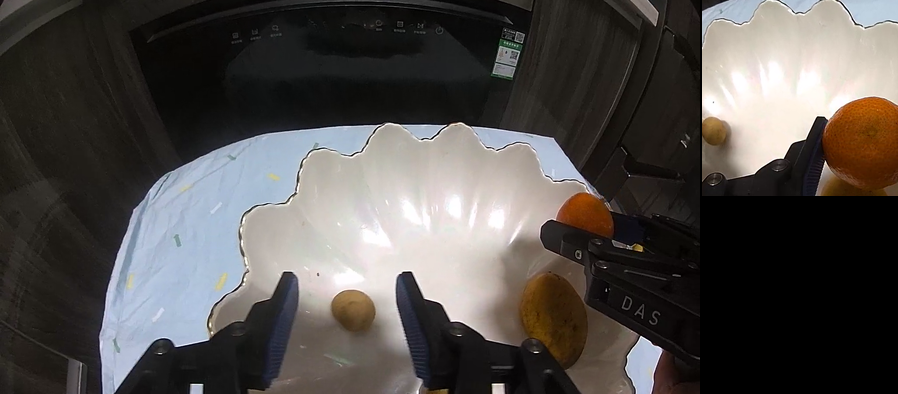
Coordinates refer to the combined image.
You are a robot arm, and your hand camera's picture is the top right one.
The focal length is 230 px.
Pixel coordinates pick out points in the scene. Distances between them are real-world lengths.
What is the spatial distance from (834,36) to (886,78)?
57 mm

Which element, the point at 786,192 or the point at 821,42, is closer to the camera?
the point at 786,192

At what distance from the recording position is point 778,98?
0.221 m

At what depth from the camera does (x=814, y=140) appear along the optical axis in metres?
0.101

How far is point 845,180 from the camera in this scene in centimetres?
9.8

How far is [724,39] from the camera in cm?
21.7

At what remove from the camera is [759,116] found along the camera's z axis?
22.1cm

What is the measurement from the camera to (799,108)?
0.211 meters

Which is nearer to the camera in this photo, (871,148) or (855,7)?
(871,148)

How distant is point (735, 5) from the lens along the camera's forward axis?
33.4cm

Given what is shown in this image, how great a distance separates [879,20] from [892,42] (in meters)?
0.104

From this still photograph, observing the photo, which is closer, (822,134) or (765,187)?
(765,187)

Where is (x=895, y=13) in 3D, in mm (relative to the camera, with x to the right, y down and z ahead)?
(110, -100, 235)

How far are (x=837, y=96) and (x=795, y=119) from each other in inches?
1.74

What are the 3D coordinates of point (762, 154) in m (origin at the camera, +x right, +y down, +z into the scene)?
(-0.036, 0.052, 0.204)

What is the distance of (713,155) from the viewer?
21.7cm
